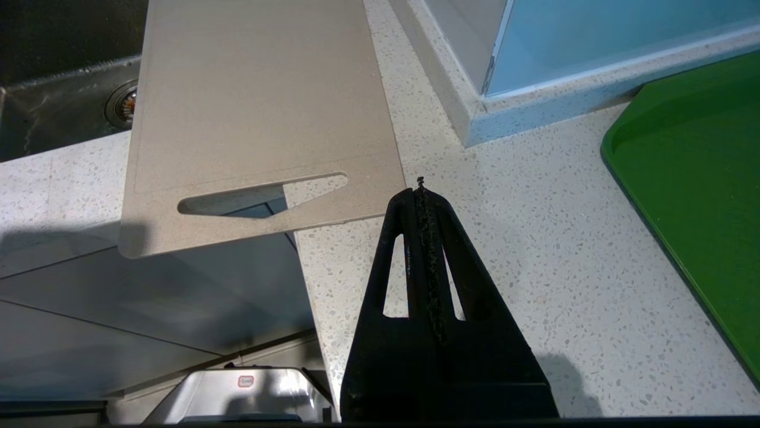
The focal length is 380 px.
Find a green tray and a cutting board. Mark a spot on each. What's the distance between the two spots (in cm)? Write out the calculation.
Green tray: at (681, 138), depth ≈ 34.5 cm
Cutting board: at (262, 110), depth ≈ 37.1 cm
Offset in the image plane ≈ 39.2 cm
Depth offset = 37.1 - 34.5 = 2.6 cm
Distance = √(offset in the image plane² + depth offset²) = √(39.2² + 2.6²) = 39.3 cm
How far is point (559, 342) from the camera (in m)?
0.275
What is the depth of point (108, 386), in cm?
92.1
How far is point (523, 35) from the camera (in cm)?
26.6
